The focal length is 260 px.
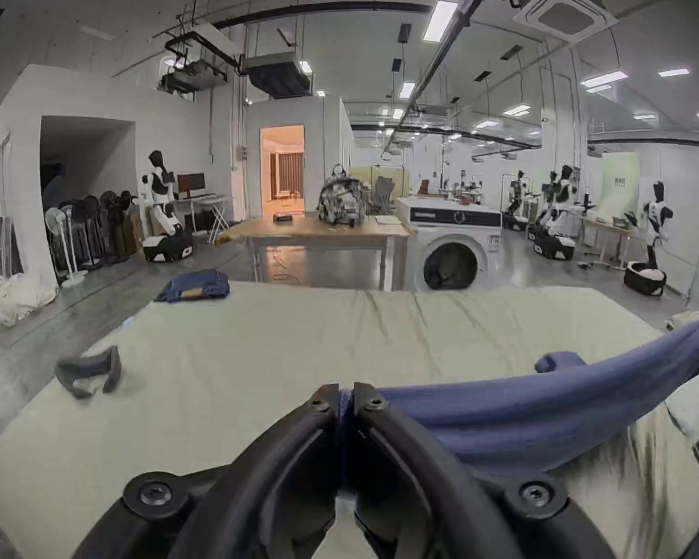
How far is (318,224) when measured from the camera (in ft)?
4.675

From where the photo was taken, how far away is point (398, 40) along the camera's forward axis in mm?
5006

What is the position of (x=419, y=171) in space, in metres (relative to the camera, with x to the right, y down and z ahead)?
(1.999, -3.039, 6.909)

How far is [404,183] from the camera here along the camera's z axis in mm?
6948

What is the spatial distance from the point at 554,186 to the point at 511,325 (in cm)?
453.7

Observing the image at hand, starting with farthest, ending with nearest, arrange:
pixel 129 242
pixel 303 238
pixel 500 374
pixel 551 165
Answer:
pixel 551 165, pixel 129 242, pixel 303 238, pixel 500 374

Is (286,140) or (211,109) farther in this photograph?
(286,140)

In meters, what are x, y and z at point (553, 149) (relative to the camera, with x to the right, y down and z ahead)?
(5.037, -3.106, 4.694)

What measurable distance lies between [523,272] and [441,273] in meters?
2.292

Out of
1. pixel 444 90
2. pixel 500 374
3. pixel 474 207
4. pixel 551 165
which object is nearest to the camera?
pixel 500 374

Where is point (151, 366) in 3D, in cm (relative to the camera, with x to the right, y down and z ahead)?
(-46.9, 21.3, 49.3)

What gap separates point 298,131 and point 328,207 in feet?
18.687

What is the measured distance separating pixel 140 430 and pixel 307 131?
6.517 metres

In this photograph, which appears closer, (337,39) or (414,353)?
(414,353)

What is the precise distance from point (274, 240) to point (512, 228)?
21.332 feet

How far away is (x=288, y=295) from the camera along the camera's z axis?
0.933 metres

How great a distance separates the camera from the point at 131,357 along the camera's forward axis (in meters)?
0.500

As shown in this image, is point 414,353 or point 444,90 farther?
point 444,90

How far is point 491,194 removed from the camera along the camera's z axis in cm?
664.2

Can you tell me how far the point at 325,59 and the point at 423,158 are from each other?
13.961ft

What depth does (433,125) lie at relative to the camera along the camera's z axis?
266.39 inches

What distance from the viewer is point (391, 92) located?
6.501 meters

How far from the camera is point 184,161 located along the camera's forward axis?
4.513m
